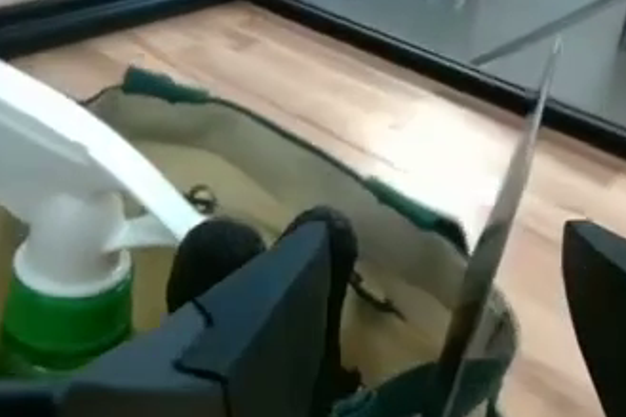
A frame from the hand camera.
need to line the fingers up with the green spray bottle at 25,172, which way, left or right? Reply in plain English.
Left, no doubt.
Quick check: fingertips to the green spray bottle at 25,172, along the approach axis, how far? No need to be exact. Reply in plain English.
4 cm along the approach axis.
